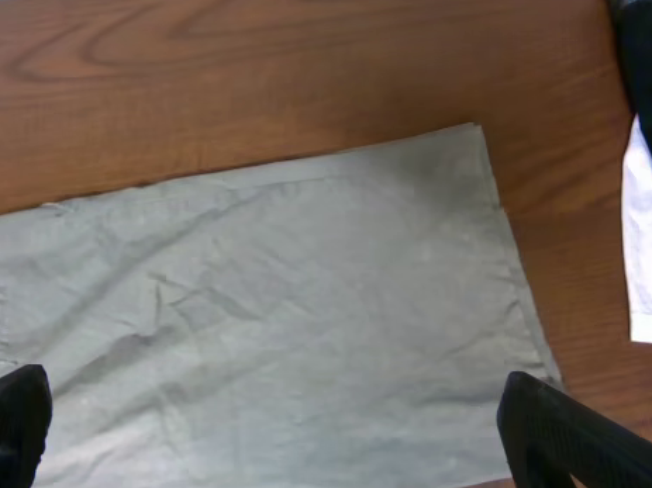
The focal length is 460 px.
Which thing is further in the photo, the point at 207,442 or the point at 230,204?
the point at 230,204

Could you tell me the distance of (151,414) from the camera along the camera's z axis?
14.40 inches

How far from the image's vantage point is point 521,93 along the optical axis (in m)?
0.401

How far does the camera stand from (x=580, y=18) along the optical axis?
411 millimetres

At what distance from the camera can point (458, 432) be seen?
0.343 meters

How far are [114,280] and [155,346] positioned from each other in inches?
2.92

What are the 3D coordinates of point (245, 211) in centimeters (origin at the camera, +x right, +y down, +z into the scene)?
(-7.2, -2.9, 40.1)

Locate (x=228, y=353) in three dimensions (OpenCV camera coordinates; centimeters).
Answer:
(-8.1, 9.1, 37.2)

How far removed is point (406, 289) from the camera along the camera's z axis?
0.372 metres

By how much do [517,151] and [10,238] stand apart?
1.552 feet

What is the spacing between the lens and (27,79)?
0.462 m

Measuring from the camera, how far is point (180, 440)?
14.10 inches

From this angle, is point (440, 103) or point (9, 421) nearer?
point (9, 421)

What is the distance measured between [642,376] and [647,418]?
0.028 meters

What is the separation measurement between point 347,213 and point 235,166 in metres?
0.112

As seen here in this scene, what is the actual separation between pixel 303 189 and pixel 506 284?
0.587 ft

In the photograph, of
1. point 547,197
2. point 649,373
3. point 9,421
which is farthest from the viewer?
point 547,197

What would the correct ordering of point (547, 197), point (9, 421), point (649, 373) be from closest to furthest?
point (9, 421)
point (649, 373)
point (547, 197)

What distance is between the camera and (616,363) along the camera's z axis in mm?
345

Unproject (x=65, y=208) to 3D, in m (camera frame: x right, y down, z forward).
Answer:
(-0.255, -0.034, 0.420)

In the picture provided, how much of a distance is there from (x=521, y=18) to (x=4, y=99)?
1.720 feet

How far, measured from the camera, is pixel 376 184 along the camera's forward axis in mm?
395

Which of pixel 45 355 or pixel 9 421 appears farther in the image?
pixel 45 355
